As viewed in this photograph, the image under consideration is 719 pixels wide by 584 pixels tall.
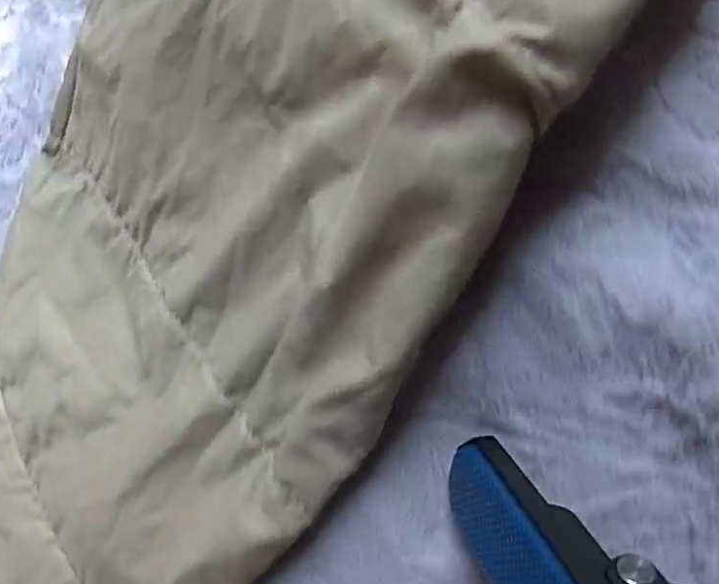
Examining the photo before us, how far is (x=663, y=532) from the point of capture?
0.313 feet

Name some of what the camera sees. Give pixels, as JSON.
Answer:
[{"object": "outstretched sleeve", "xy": [310, 153]}]

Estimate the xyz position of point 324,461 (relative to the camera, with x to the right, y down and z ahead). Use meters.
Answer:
(-0.007, 0.036, 0.125)

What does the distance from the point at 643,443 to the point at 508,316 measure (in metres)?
0.04

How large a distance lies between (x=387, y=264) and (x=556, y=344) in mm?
37

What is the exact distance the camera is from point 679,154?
0.10 m

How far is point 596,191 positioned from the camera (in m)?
0.11

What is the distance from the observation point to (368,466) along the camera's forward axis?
0.437 feet

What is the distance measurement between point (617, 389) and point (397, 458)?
0.05 m

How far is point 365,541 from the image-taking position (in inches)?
5.18

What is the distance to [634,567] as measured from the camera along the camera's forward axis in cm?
7.2

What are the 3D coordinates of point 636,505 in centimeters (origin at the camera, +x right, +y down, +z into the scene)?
(5.4, 4.0, 10.0)

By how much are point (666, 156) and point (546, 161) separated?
2.5cm

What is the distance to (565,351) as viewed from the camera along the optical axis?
0.365ft

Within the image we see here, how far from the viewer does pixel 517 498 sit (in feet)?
0.31
